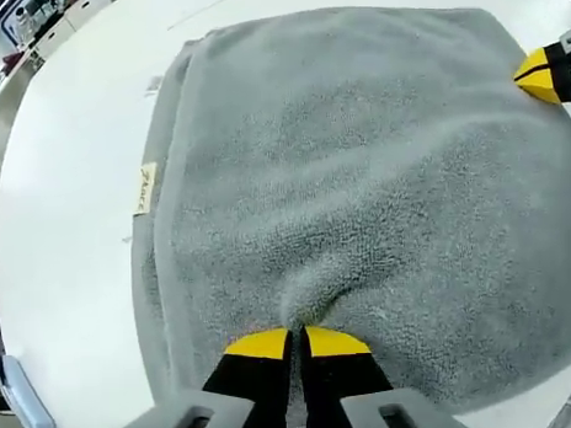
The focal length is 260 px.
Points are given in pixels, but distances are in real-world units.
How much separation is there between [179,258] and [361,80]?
159 millimetres

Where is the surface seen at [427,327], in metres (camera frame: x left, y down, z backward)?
(-0.063, 0.052, -0.096)

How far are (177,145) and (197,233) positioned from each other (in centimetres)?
7.0

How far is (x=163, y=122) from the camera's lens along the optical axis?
7.26 inches

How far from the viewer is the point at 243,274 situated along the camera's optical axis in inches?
4.95

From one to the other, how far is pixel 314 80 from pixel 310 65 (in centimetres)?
1.8

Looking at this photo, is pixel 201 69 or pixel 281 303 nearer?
pixel 281 303

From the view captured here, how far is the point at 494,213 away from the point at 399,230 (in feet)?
0.189

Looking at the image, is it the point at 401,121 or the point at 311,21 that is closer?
the point at 401,121

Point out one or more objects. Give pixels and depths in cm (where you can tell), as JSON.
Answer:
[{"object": "grey towel", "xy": [378, 193], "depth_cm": 12.1}, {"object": "white table", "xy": [70, 193]}]

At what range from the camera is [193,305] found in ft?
0.414

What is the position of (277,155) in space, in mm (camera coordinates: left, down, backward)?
(5, -33, -146)

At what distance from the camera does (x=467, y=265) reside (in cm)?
10.2

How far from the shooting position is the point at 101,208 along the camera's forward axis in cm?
17.5

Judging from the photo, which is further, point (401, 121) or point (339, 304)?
point (401, 121)

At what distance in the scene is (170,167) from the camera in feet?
0.536

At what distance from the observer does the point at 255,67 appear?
0.176m

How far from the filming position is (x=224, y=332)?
0.117m
